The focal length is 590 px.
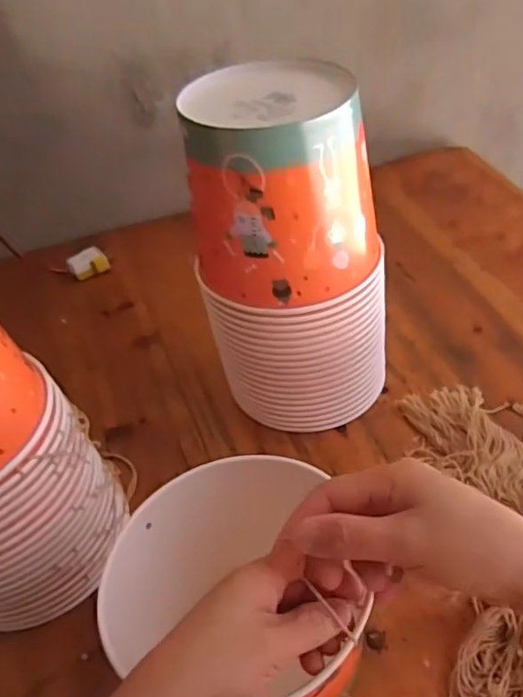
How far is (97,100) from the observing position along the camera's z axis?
2.678ft

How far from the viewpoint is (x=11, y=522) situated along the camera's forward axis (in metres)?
0.413

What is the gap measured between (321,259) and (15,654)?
15.37 inches

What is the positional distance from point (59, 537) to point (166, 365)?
0.885 feet

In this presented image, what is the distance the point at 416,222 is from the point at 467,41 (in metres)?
0.295

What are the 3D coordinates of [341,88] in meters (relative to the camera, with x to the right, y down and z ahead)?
(0.063, -0.183, 0.471)

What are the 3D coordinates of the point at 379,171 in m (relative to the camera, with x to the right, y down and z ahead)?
(0.182, -0.250, 0.919)

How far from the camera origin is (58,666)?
44.9 centimetres

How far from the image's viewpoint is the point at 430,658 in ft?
1.301

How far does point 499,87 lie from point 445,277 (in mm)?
406

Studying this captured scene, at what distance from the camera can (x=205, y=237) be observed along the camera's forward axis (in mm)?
503

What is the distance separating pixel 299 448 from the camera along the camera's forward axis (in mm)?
569

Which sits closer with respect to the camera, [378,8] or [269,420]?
[269,420]

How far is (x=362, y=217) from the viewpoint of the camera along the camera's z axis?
0.488 metres

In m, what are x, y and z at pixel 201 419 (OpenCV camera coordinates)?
(-0.058, 0.078, 0.617)

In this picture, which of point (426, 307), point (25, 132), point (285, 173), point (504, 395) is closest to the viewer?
point (285, 173)

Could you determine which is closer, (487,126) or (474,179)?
(474,179)

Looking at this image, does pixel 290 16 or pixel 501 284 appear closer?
pixel 501 284

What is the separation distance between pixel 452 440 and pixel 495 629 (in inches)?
7.20

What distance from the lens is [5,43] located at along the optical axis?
75.9 centimetres

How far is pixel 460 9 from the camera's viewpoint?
0.888m

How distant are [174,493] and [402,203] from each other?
2.003 feet

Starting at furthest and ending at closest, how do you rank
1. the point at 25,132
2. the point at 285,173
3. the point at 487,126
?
the point at 487,126
the point at 25,132
the point at 285,173
